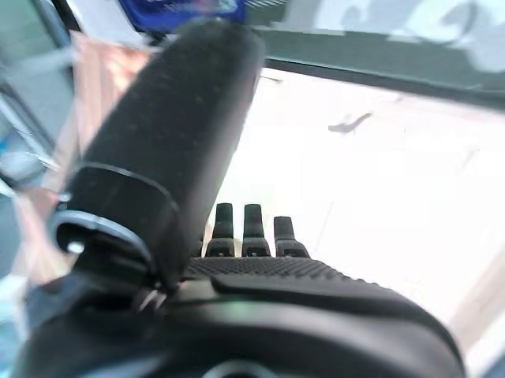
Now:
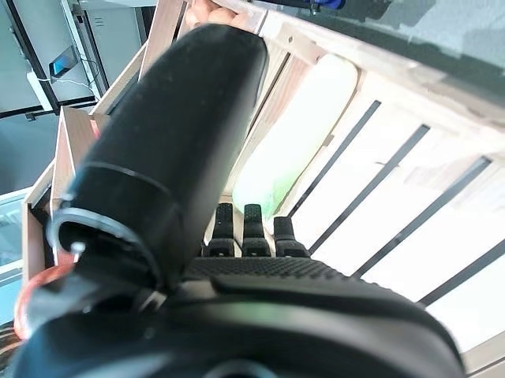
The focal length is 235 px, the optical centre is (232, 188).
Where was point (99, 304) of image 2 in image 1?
on the gripper
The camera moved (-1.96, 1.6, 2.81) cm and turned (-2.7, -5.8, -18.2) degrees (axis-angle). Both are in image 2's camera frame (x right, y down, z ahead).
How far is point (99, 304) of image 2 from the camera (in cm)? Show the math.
Same point in image 1: it moves with the camera, so can't triangulate
Depth ~ 5.0 cm
